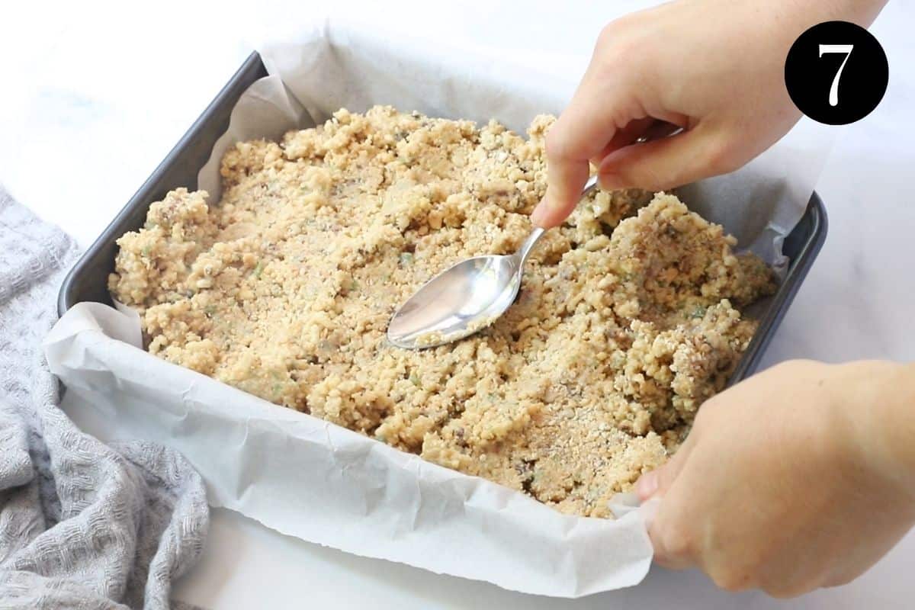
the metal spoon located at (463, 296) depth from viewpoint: 0.525 m
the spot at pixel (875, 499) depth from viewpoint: 0.397 m
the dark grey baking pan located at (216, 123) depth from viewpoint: 0.569 m
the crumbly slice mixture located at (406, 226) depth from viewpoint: 0.543 m
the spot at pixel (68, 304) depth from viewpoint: 0.511 m
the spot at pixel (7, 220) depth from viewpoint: 0.582 m
